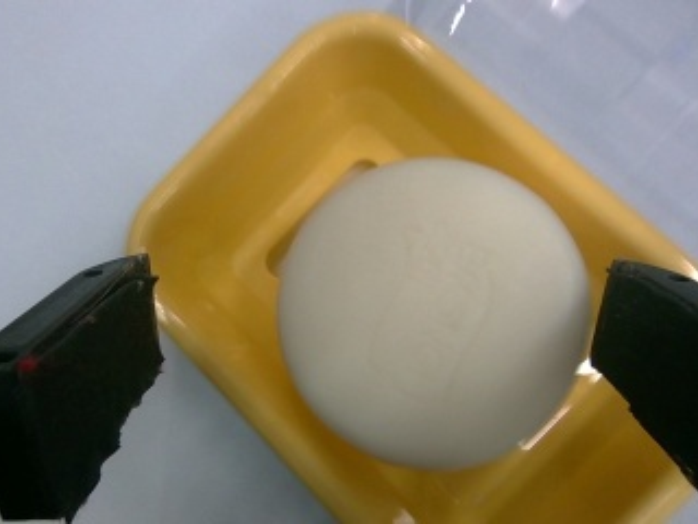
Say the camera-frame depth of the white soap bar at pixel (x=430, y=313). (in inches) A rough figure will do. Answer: 4 inches.
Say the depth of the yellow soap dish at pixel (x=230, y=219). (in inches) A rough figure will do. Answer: 5 inches.
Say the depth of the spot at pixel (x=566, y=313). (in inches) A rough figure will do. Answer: 3 inches.
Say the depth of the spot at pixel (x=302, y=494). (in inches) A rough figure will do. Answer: 5 inches.
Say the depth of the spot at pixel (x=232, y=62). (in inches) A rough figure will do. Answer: 6 inches.
